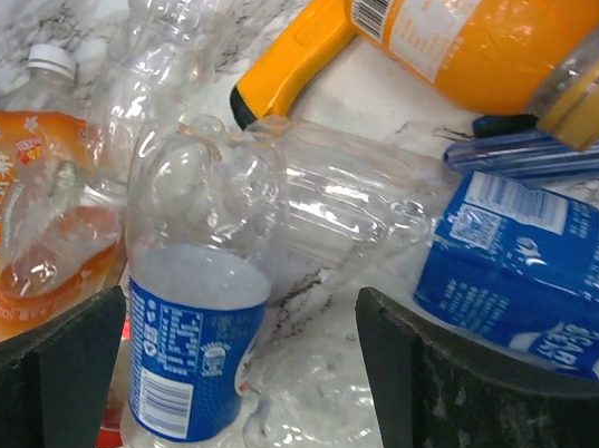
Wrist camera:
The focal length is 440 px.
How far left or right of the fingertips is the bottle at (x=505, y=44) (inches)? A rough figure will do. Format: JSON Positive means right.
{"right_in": 4}
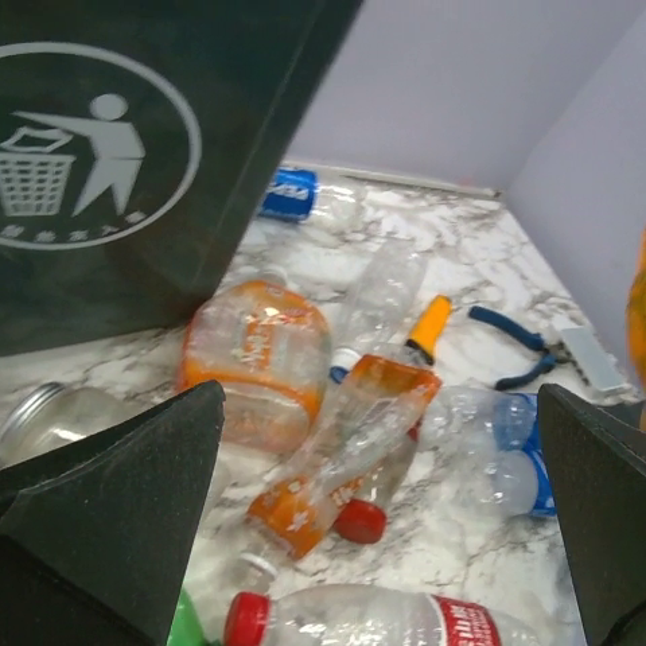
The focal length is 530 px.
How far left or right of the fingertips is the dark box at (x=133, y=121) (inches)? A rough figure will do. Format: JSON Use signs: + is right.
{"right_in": -5}
